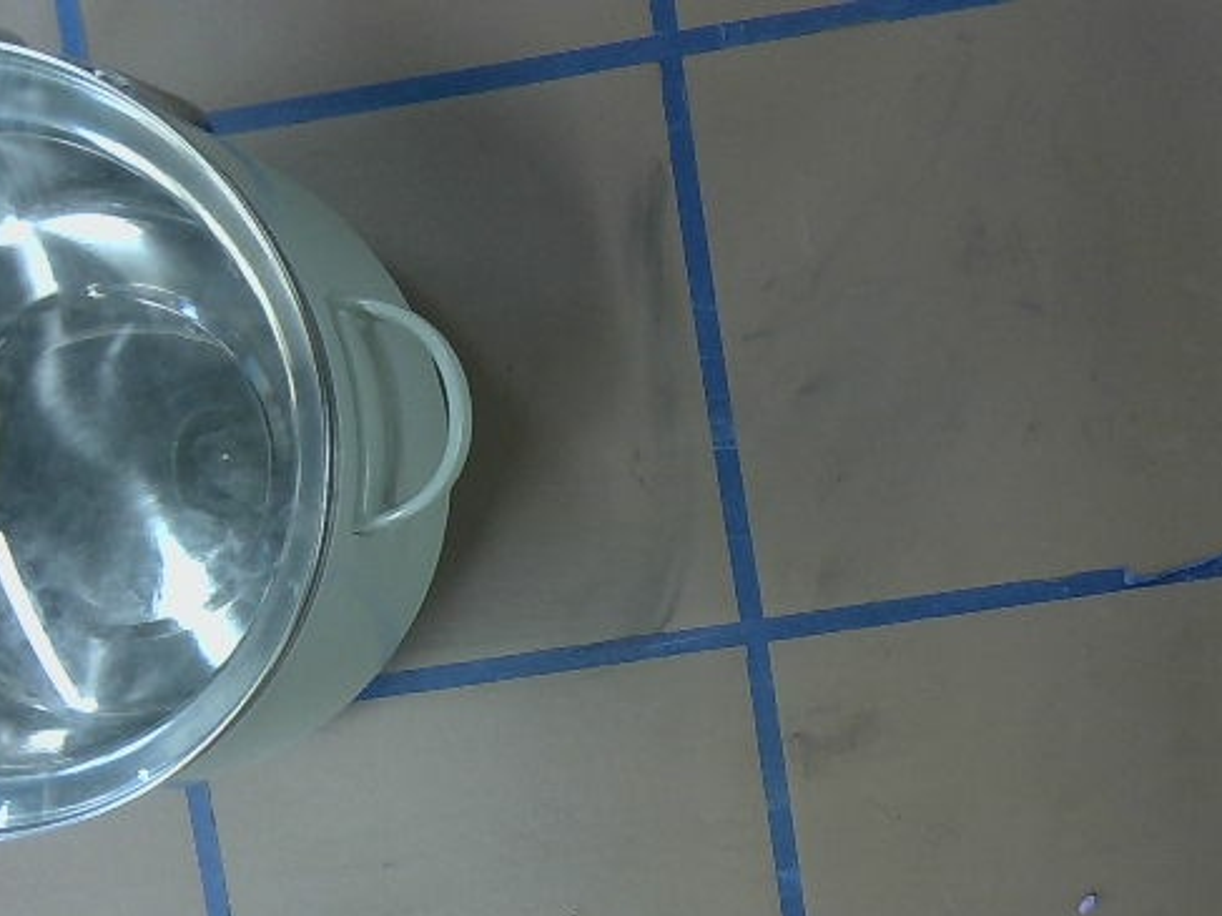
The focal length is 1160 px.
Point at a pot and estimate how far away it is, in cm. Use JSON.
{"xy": [207, 425], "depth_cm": 42.9}
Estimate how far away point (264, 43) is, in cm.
46.7
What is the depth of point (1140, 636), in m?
0.474
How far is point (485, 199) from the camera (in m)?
0.469
